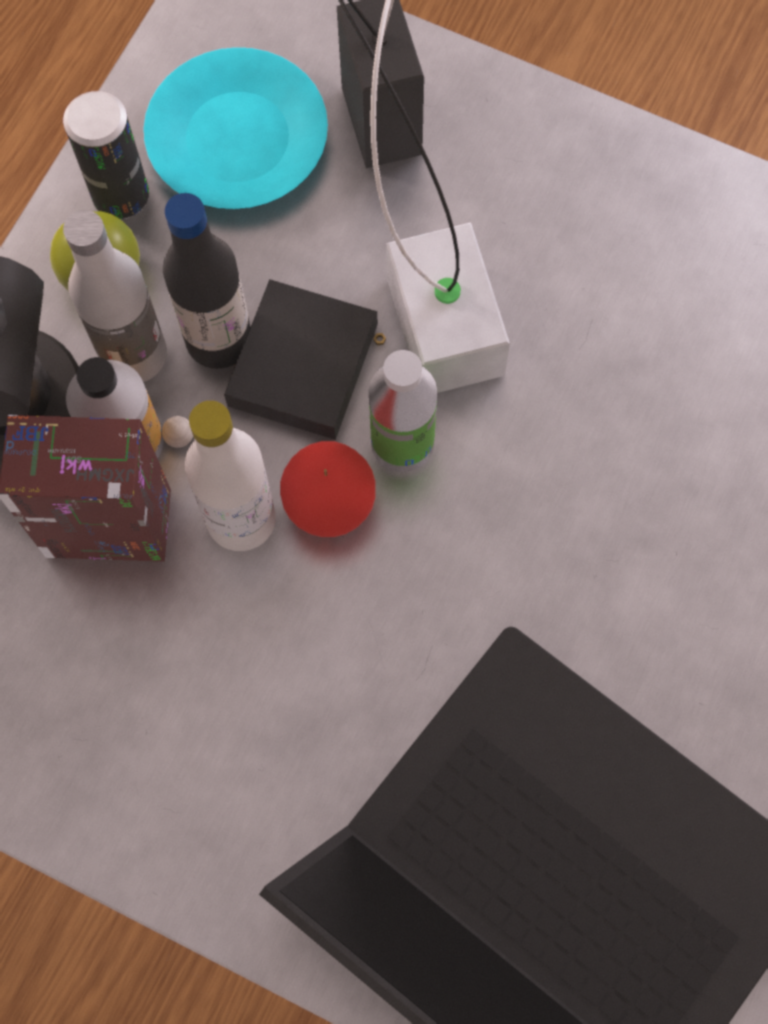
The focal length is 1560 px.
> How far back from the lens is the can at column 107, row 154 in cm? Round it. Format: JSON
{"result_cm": 132}
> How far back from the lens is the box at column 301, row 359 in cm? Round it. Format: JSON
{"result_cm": 135}
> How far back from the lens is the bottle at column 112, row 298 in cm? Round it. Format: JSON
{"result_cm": 124}
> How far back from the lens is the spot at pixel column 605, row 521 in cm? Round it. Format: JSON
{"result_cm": 134}
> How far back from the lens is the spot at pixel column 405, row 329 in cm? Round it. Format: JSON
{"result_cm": 137}
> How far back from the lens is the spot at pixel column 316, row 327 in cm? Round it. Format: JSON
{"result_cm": 136}
